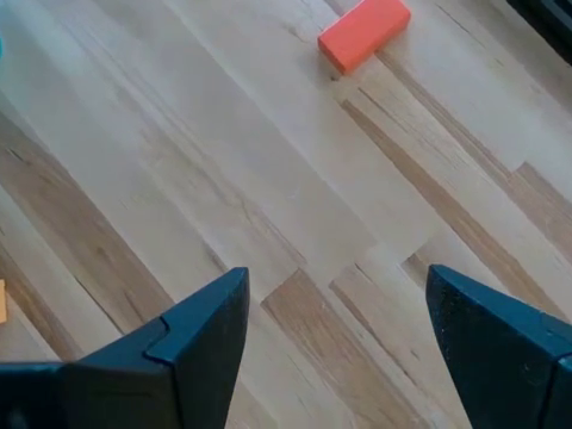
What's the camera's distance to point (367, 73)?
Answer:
Approx. 28 cm
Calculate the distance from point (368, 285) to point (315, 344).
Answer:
Approx. 6 cm
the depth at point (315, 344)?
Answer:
Approx. 27 cm
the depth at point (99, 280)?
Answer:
Approx. 28 cm
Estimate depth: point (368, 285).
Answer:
Approx. 27 cm
